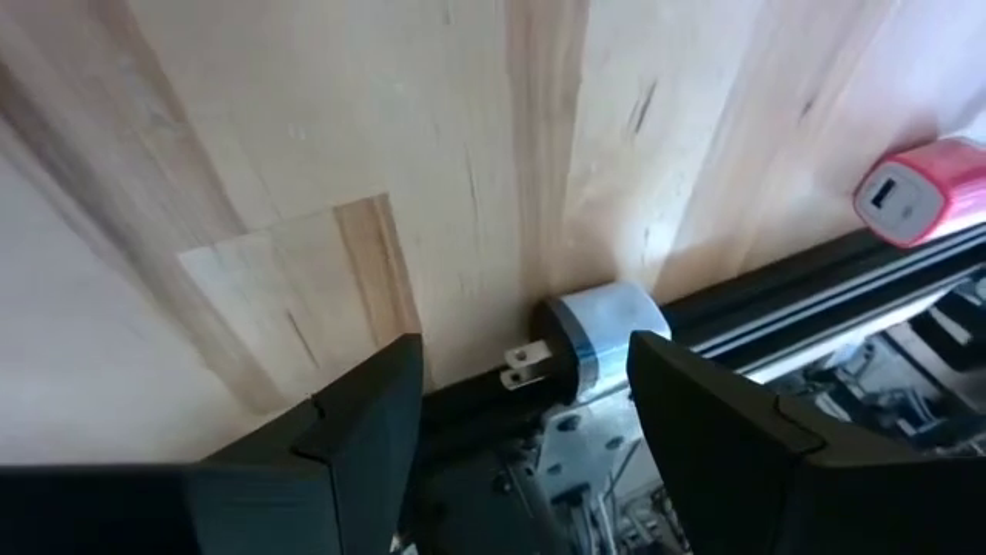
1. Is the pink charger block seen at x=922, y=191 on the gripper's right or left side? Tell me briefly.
Looks like right.
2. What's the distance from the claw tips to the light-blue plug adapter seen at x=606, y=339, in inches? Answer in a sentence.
The gap is 1.9in.
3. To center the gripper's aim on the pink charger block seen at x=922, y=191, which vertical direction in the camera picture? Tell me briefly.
Looks like up.
